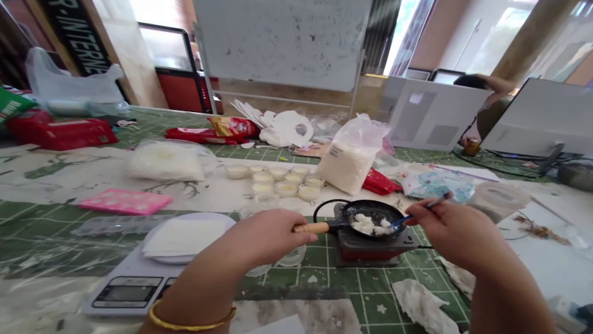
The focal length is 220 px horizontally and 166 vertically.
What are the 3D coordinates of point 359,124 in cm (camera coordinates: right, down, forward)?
(14.3, -12.7, 49.2)

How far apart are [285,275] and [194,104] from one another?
10.257 ft

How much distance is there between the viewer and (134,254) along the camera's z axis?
13.17 inches

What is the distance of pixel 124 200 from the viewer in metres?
0.49

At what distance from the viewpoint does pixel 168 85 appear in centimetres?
302.3

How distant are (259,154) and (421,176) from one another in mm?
517

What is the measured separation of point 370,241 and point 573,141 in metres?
1.21

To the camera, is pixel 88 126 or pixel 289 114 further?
pixel 289 114

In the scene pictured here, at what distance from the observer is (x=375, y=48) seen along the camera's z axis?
2.19m

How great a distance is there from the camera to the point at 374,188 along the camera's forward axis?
554 mm

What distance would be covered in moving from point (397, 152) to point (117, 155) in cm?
93.2

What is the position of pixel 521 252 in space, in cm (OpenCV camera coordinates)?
(46.0, 22.8, 34.8)

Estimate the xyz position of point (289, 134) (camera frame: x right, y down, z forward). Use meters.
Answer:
(-0.020, -0.162, 0.890)

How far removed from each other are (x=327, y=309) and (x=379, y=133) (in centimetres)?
45.6

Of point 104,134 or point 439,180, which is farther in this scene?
point 104,134

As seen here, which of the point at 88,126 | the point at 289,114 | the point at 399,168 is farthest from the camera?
the point at 289,114

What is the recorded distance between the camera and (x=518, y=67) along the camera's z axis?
1.77 metres

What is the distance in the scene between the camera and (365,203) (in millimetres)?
356

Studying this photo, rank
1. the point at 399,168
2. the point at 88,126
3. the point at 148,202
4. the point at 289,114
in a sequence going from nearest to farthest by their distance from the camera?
the point at 148,202 < the point at 399,168 < the point at 88,126 < the point at 289,114

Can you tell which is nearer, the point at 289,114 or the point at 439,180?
the point at 439,180

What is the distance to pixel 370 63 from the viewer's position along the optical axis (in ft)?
7.72

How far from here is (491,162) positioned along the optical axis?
86.8 centimetres

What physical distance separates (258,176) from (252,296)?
345mm
